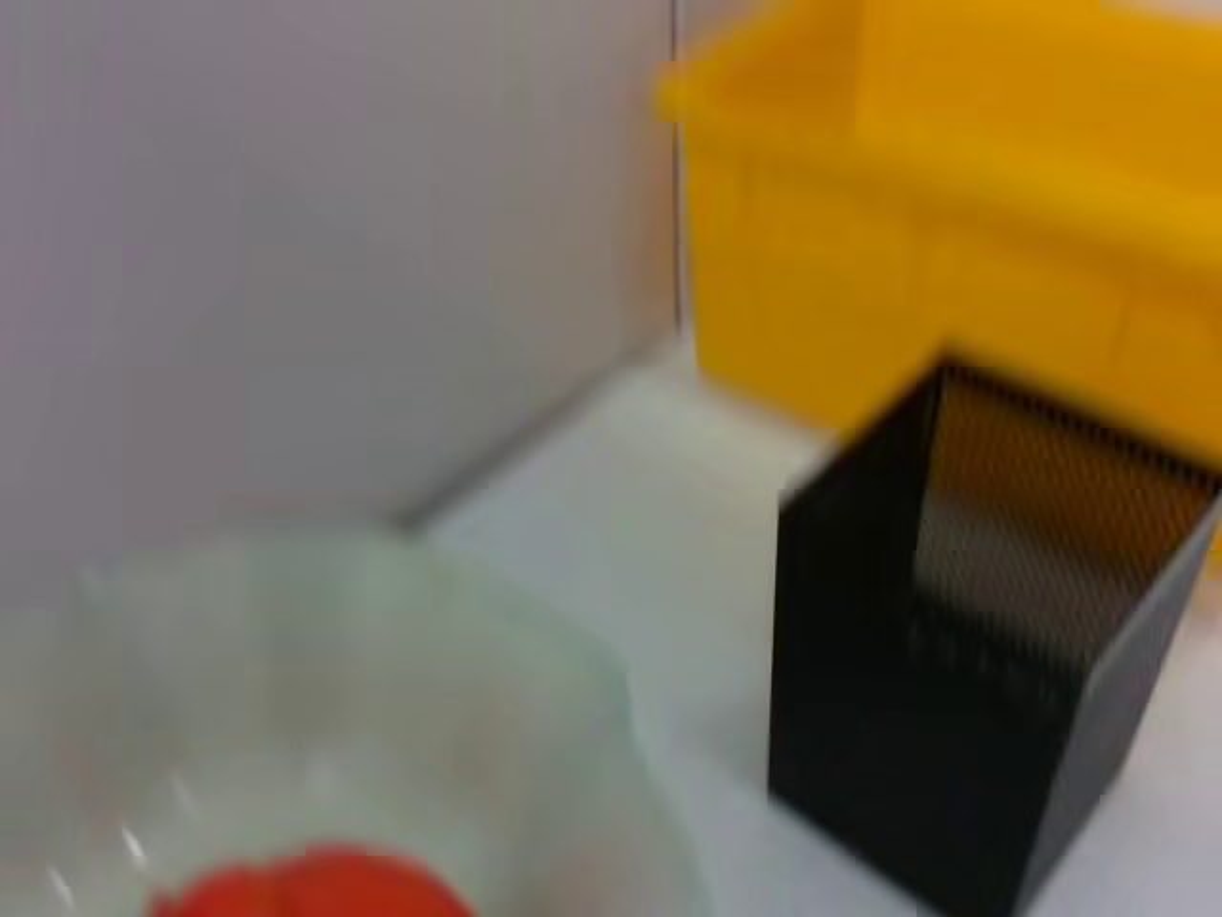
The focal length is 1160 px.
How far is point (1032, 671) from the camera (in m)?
0.228
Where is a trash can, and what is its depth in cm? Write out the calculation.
Location: (990, 562)
Edge pixels: (857, 853), (1055, 400)
Apparent size = √((1055 - 857)² + (853 - 400)²) = 494 px
Physical size ≈ 12.7 cm
Depth = focal length × physical size / apparent size = 1160 × 12.7 / 494 = 29.8 cm
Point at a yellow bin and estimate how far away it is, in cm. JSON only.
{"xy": [982, 176], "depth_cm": 34.1}
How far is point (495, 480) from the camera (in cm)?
42.8
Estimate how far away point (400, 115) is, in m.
0.339
